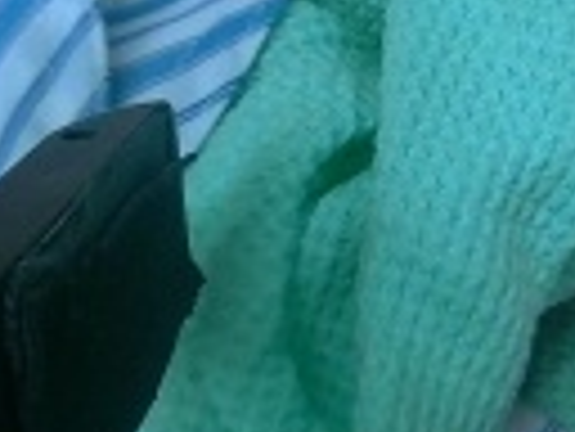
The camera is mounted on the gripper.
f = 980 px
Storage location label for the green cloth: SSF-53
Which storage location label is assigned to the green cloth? Location SSF-53
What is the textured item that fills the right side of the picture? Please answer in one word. Cloth
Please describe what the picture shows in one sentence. The picture shows a close view of a folded green textured cloth beside a dark object at the left, with blue-and-white striped fabric behind them.
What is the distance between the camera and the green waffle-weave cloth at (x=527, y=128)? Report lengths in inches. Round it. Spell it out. four inches
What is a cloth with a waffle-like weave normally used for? It is normally used for drying or wiping things.
